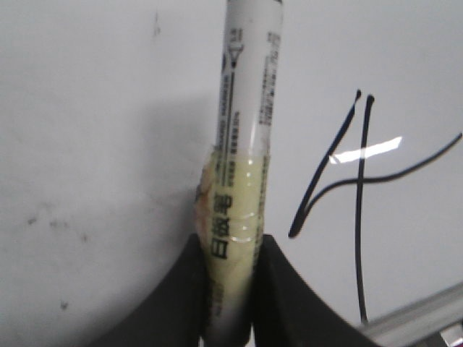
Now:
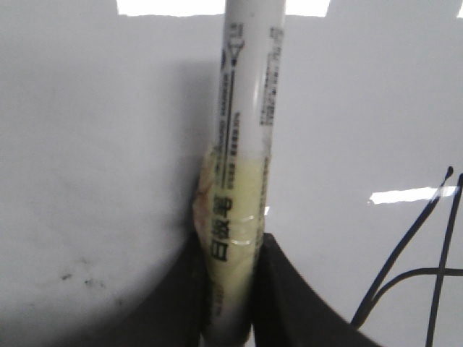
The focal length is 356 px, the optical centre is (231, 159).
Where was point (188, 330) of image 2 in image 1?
on the gripper
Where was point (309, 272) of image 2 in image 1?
hidden
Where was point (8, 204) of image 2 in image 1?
out of view
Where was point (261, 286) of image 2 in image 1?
on the gripper
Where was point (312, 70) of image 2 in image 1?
[201, 39]
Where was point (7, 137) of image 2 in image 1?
out of view
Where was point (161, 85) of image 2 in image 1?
[74, 63]
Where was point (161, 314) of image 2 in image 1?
on the gripper
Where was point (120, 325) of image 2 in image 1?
on the gripper
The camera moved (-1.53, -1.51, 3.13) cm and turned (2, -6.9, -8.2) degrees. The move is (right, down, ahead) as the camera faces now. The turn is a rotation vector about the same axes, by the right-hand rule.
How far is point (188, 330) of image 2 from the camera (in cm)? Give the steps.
Same point in image 1: it moves with the camera, so can't triangulate
Depth by eye ≈ 6.4 cm
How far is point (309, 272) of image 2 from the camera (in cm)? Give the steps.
Same point in image 1: hidden, so can't triangulate
Depth by eye ≈ 12.6 cm
